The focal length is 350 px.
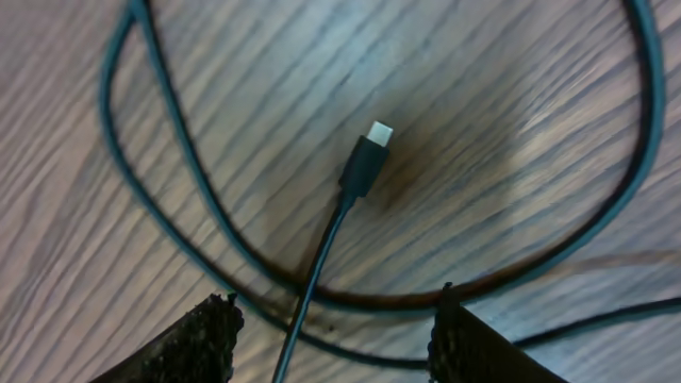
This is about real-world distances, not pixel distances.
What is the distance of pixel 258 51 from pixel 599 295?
0.161 meters

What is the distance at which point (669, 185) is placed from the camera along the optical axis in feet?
0.397

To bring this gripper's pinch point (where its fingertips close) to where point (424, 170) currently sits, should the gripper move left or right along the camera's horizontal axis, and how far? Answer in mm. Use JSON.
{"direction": "right", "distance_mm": 33}

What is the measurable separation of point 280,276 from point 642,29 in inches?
6.16

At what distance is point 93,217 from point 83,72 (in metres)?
0.063

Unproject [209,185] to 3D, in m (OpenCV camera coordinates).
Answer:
(-0.053, -0.002, 0.144)

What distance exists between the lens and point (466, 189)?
130mm

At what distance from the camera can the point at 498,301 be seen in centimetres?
13.8

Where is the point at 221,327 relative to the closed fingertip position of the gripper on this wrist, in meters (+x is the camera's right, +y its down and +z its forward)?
(-0.028, -0.001, -0.010)

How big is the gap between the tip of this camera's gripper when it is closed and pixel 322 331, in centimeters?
6.3

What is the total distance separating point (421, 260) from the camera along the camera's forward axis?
0.455 ft

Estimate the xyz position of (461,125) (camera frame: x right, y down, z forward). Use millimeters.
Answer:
(45, -24, 126)

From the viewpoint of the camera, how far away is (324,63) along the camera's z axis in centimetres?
12.7

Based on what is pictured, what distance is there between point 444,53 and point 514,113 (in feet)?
0.108

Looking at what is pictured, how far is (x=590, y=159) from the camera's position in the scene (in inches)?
4.81

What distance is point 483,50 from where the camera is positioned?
0.119 meters

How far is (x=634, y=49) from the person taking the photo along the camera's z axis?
113 millimetres

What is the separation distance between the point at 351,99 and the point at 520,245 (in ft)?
0.280

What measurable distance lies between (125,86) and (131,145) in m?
0.024

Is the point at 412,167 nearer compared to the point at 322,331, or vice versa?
the point at 412,167

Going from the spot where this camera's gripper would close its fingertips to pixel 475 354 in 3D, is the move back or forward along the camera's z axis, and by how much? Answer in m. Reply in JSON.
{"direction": "back", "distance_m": 0.025}

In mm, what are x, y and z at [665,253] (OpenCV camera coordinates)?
(121, 24, 126)

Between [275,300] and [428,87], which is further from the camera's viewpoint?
[275,300]

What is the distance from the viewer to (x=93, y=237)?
0.518 feet

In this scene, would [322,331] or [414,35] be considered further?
[322,331]
